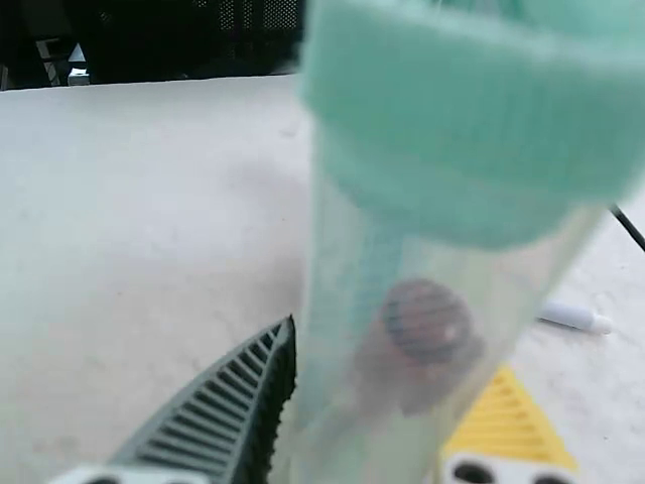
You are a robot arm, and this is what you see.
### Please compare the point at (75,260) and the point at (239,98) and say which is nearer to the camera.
the point at (75,260)

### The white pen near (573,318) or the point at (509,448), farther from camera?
the white pen near (573,318)

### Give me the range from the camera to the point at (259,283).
about 279 millimeters

